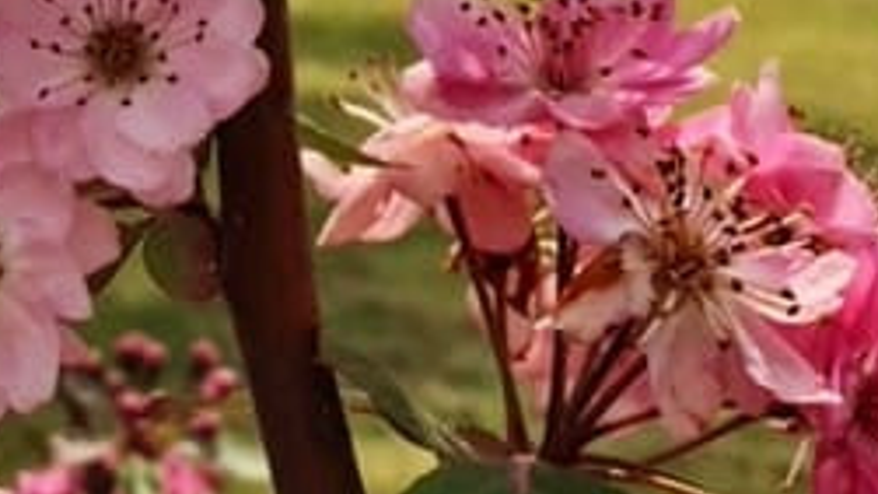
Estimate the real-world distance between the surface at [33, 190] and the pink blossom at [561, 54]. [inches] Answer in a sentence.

The surface at [33, 190] and the pink blossom at [561, 54] are 2.9 in apart.

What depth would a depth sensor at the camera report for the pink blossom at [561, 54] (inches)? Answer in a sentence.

The range from the camera to the pink blossom at [561, 54] is 18.7 in.

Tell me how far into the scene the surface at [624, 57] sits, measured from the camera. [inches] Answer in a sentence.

The z-distance from the camera to the surface at [624, 57] is 18.6 in.

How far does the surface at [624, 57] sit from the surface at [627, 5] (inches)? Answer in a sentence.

The surface at [627, 5] and the surface at [624, 57] are 0.3 in apart.

